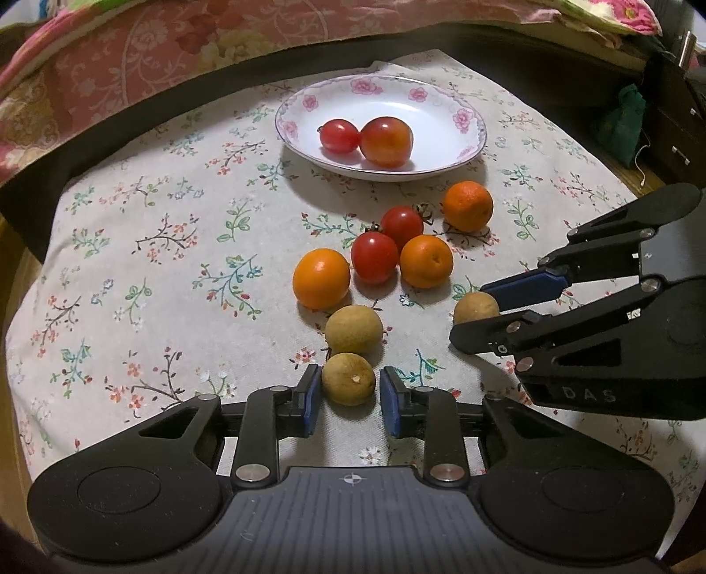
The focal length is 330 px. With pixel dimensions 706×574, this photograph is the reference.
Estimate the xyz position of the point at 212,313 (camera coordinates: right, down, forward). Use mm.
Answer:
(-85, 9, 186)

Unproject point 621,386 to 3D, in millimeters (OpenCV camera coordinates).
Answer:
(75, 24, 67)

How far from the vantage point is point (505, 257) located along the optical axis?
0.696 ft

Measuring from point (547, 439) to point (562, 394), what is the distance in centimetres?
3.4

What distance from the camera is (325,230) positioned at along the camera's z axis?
222 mm

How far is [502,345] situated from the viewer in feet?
0.452

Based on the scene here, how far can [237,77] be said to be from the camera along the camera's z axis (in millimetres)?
306

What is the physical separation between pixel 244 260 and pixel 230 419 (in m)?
0.133

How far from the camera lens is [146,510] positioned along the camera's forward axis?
0.042 m

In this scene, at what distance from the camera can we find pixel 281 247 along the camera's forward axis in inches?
8.40

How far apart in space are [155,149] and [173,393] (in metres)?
0.270

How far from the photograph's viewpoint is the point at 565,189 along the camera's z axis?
254mm

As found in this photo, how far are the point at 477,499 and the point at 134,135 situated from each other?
0.428 meters

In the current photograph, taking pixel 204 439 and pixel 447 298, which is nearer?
pixel 204 439

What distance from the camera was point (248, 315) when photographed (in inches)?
7.34

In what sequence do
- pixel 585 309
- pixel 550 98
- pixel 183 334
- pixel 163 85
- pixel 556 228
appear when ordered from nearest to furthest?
pixel 585 309 → pixel 183 334 → pixel 556 228 → pixel 163 85 → pixel 550 98

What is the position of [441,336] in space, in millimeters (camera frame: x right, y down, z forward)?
(50, 21, 182)

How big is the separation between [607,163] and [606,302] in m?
1.165

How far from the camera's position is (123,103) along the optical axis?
0.247m

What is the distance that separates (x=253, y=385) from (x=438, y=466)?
124 mm

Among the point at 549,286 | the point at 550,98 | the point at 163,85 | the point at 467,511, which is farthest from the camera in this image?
the point at 550,98

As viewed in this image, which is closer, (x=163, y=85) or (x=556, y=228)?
(x=556, y=228)

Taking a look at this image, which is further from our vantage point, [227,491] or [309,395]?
[309,395]
